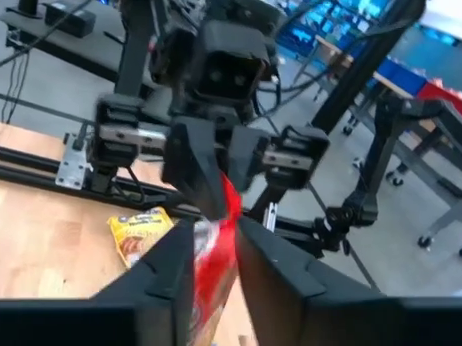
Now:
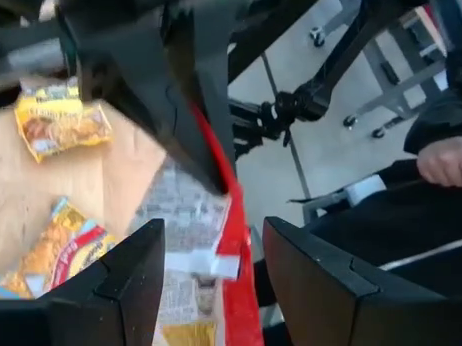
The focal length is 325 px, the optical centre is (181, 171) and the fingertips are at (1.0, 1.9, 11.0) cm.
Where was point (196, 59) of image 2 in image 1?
[229, 150]
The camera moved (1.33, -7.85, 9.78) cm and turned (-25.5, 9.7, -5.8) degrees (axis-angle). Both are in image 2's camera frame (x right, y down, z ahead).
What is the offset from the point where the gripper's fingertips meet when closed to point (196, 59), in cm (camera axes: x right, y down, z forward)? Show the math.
Match in image 1: (229, 150)
Lens distortion: small
Without the rotation = (229, 150) rotated by (25.5, -9.7, 5.8) degrees = (186, -6)
Parallax in y = -6 − 59 = -65 px
Pixels from centre = -6 − 171 = -177 px
Depth = (focal length × move down − pixels from centre × move ahead) / parallax = (325 × (-7.85) − (-177) × 9.78) / (-65) = (-2551.25 − (-1731.06)) / (-65) = -820.19 / (-65) = 12.6 cm
Right of the camera = (x − centre x) × depth / focal length = (196 − 181) × 12.6 / 325 = 0.6 cm
Down from the camera = (y − centre y) × depth / focal length = (59 − 171) × 12.6 / 325 = -4.3 cm
Offset = (right, down, depth) − fingertips = (0.6, -4.3, 12.6) − (1.0, 1.9, 11.0) = (-0.4, -6.2, 1.6) cm
Between the fingers? no
